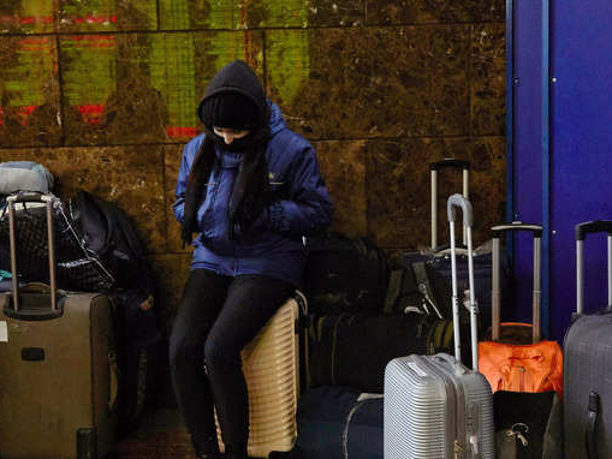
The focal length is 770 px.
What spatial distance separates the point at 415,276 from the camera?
3.30m

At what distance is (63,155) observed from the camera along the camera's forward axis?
12.3 ft

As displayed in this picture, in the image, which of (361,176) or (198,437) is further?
(361,176)

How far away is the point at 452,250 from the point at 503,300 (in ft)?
3.48

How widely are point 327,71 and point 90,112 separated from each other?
3.84ft

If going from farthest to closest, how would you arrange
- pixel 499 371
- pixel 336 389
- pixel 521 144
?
pixel 521 144 → pixel 336 389 → pixel 499 371

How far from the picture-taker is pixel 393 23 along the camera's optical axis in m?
3.74

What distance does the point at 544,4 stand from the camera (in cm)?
322

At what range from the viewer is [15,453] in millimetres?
2854

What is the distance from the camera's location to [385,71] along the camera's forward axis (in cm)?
376

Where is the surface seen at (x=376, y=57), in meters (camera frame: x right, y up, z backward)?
(0.34, 0.83, -3.75)

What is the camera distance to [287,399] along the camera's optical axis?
2.92 m

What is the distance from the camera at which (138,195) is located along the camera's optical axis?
3790mm

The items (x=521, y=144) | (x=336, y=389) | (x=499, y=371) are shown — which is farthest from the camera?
(x=521, y=144)

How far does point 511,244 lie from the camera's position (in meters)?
3.71

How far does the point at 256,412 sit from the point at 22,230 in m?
1.21

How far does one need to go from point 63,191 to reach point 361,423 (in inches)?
76.9

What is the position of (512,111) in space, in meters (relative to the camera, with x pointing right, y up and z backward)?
(0.98, 0.56, -3.73)

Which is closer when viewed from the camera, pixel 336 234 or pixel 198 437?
pixel 198 437

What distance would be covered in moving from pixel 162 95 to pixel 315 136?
2.53 ft

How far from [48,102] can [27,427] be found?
1.64m

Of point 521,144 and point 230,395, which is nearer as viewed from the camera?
point 230,395

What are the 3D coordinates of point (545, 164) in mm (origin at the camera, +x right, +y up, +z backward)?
(984, 268, -3227)
